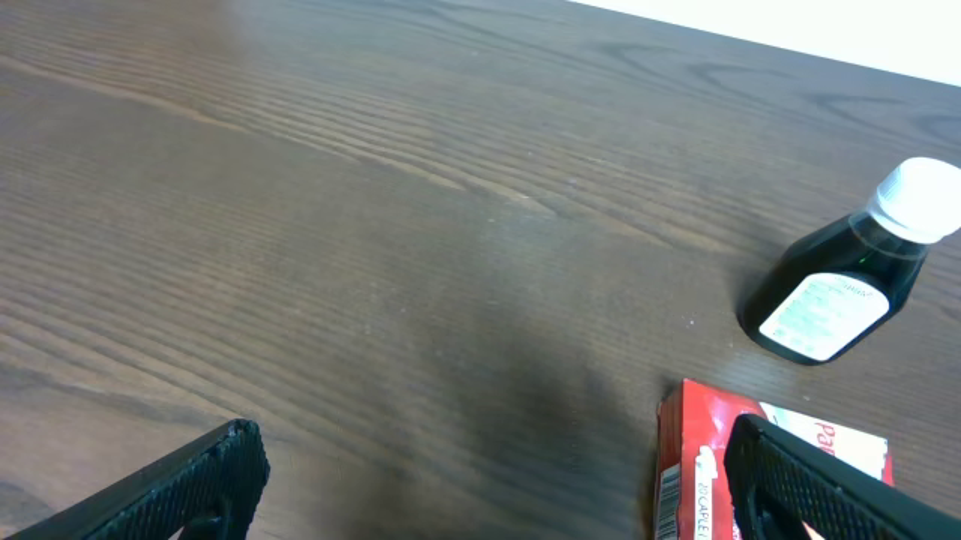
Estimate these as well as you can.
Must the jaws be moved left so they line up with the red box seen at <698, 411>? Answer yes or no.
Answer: No
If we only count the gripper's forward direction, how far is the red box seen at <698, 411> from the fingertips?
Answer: 8.7 centimeters.
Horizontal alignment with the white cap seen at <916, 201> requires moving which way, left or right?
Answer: I'd say right.
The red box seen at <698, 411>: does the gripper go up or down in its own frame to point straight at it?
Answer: It's down.
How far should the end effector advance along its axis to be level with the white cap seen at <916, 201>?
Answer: 11.0 centimeters in the pointing direction.
